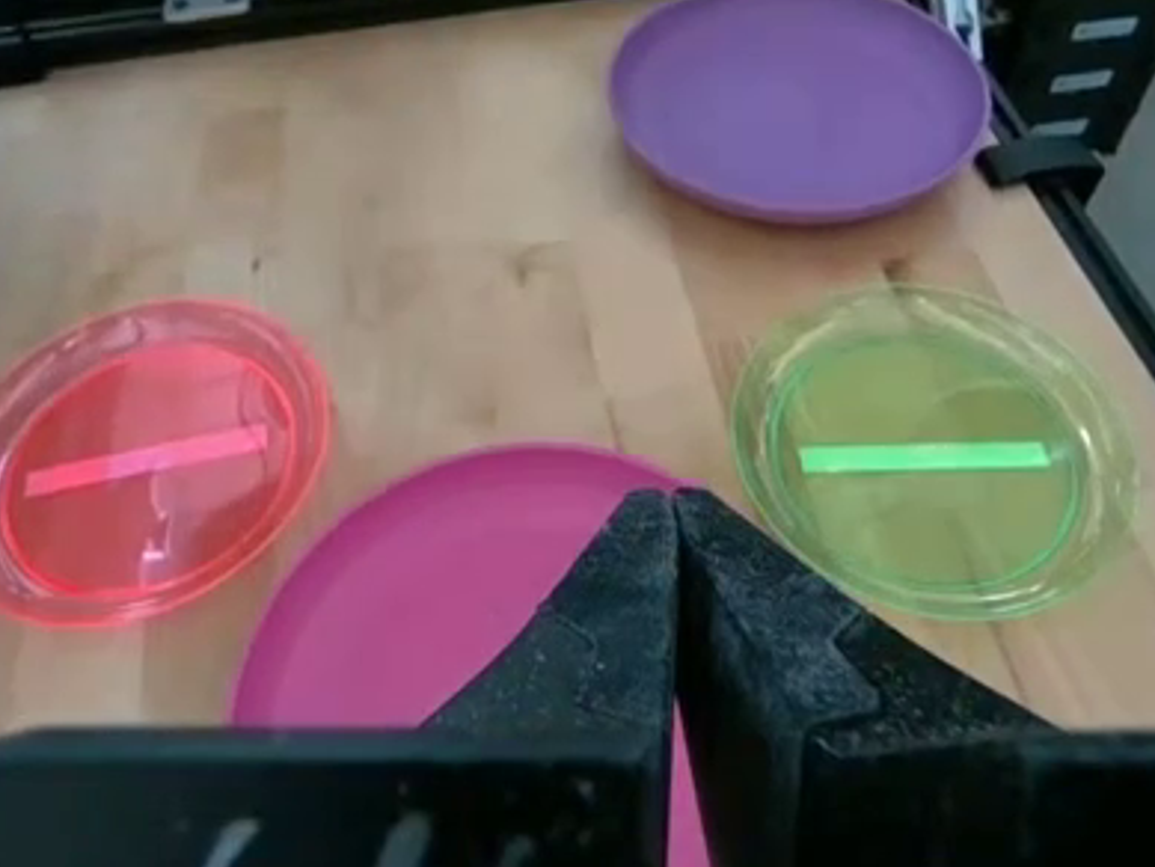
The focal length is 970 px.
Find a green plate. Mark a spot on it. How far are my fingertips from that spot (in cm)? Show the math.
Where the fingertips would meet: pixel (672, 549), depth ~ 11.0 cm
Green plate: pixel (936, 461), depth ~ 38.5 cm
Forward = object depth - fingertip depth = 38.5 - 11.0 = 27.5 cm
Right of the fingertips ~ 13.2 cm
Down from the fingertips ~ 1.3 cm
Total distance = sqrt(forward**2 + right**2 + down**2) = sqrt(27.5**2 + 13.2**2 + 1.3**2) = 30.5 cm
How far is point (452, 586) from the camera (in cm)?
35.2
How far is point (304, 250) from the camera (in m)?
0.471
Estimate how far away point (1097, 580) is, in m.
0.352
